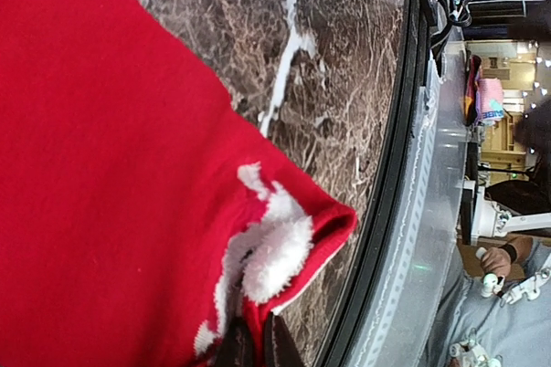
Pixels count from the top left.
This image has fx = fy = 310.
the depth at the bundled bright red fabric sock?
58 millimeters.
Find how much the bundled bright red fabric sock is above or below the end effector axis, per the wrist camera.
Up: 51 millimeters.
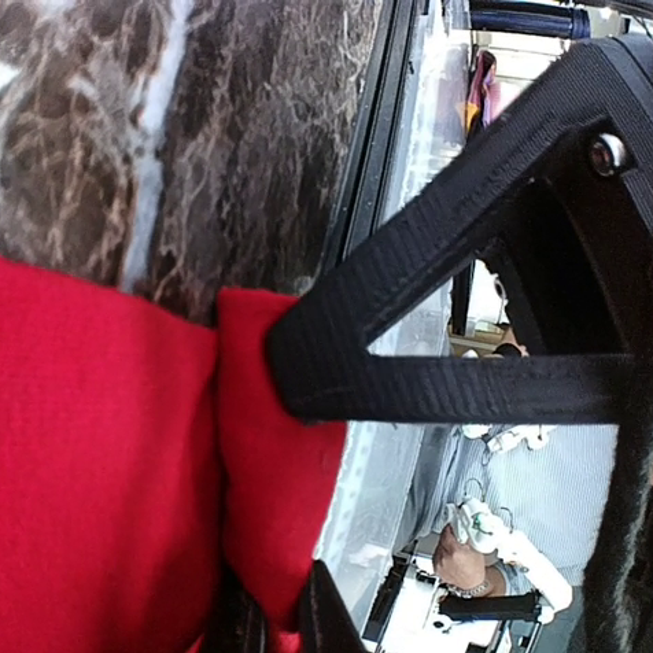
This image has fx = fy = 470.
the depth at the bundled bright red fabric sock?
48 millimeters.
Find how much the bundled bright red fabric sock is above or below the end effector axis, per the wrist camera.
Up: 51 millimeters.
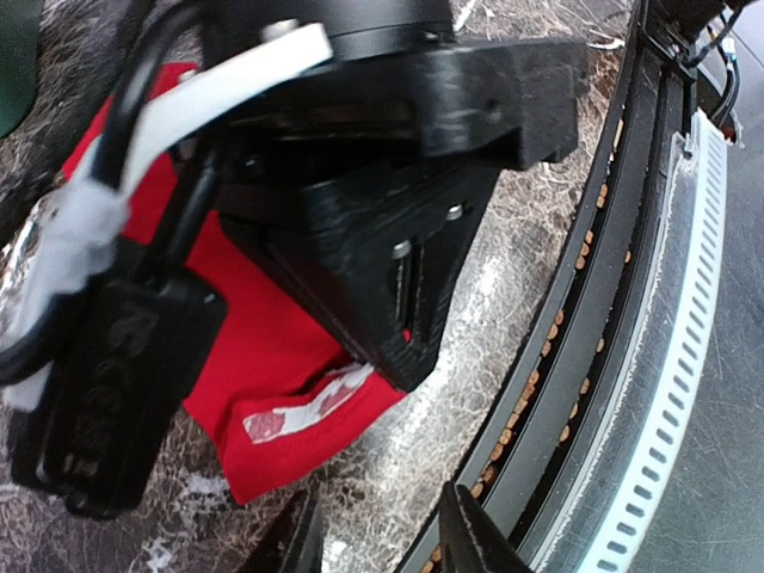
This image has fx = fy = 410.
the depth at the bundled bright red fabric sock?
130 millimeters.
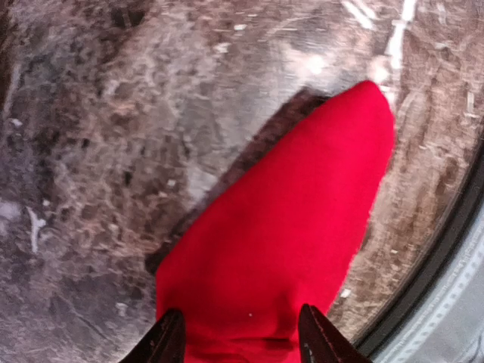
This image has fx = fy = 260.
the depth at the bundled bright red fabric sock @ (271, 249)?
86 millimeters.
